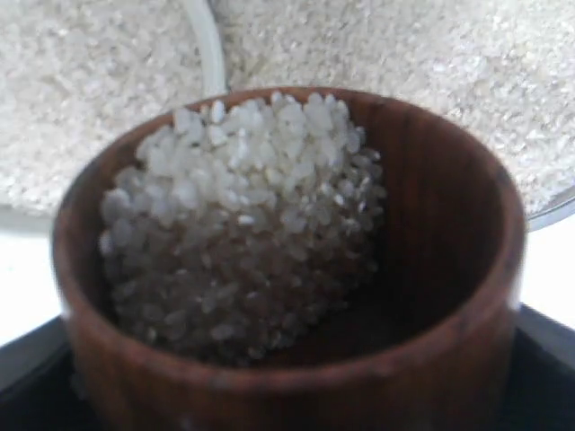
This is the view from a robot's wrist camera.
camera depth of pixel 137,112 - 16.4 centimeters
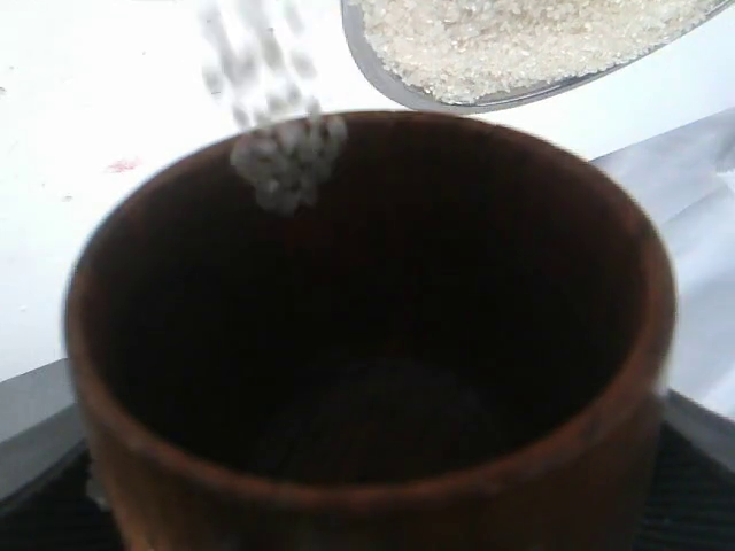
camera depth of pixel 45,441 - 7.8 centimeters
